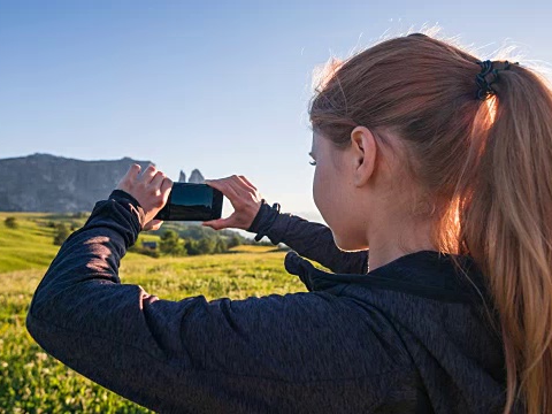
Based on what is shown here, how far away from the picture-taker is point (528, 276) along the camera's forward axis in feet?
5.53

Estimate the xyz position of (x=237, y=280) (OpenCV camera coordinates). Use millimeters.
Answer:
(-1139, 2160, 15065)

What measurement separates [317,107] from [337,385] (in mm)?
1118

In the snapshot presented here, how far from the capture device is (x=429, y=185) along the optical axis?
187 centimetres

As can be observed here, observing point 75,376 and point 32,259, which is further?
point 32,259

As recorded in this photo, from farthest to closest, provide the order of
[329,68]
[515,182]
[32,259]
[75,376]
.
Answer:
[32,259]
[75,376]
[329,68]
[515,182]

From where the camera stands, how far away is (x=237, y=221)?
325cm

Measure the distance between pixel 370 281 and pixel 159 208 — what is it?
1.05 metres

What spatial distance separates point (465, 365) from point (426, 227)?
508 mm

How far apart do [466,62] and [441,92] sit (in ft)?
0.65

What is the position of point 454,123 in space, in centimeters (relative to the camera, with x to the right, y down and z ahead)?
(65, -30, 186)

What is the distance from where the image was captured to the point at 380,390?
1488mm

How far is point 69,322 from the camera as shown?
5.20 ft

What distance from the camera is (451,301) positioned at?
1.60 meters

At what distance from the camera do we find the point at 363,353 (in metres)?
1.48

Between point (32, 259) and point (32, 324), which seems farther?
point (32, 259)

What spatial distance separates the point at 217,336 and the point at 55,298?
1.82 feet

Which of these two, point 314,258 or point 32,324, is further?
point 314,258

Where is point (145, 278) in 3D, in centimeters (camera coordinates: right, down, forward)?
(-428, 236, 1671)

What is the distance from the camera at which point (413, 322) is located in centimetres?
152

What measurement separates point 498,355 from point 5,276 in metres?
28.3

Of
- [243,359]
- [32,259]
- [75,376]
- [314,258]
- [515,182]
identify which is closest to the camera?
[243,359]

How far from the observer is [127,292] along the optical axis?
5.28 ft
